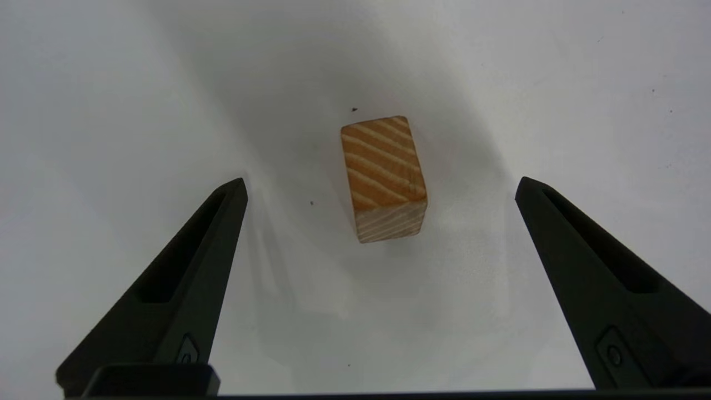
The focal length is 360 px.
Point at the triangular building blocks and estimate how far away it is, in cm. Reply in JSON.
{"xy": [385, 178], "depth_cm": 12.1}
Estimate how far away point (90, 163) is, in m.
0.13
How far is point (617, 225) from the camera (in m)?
0.15
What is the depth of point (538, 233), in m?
0.11
